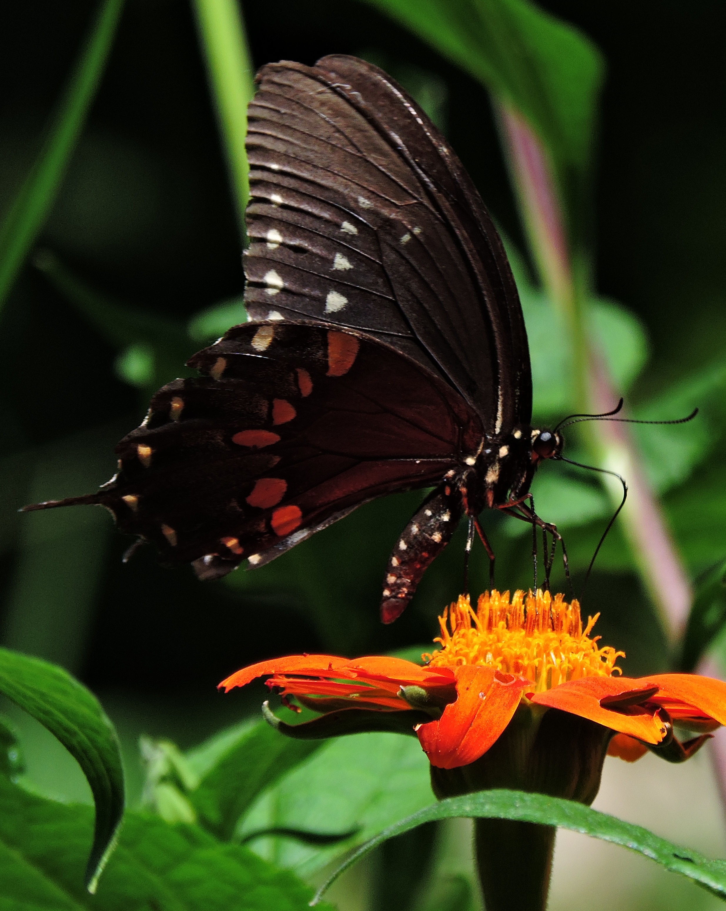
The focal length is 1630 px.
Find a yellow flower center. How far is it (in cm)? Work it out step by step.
Pixel: (523, 639)
Endpoints: (441, 626), (623, 653)
Span in pixels = sqrt((623 - 441)**2 + (653 - 626)**2) = 184 px
True span ~ 1.9 cm
Distance from the camera = focal length * true span / span in pixels = 1630 * 1.9 / 184 = 16.8 cm
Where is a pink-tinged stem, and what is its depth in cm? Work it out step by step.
Pixel: (593, 369)
Endpoints: (505, 103), (677, 635)
Span in pixels = sqrt((677 - 505)**2 + (635 - 103)**2) = 559 px
True span ~ 7.1 cm
Distance from the camera = focal length * true span / span in pixels = 1630 * 7.1 / 559 = 20.7 cm
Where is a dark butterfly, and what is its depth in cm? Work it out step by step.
Pixel: (343, 347)
Endpoints: (266, 561), (412, 101)
Span in pixels = sqrt((412 - 266)**2 + (561 - 101)**2) = 483 px
True span ~ 5.7 cm
Distance from the camera = focal length * true span / span in pixels = 1630 * 5.7 / 483 = 19.2 cm
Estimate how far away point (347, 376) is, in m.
0.190
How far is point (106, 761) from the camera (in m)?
0.137
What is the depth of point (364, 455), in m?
0.195
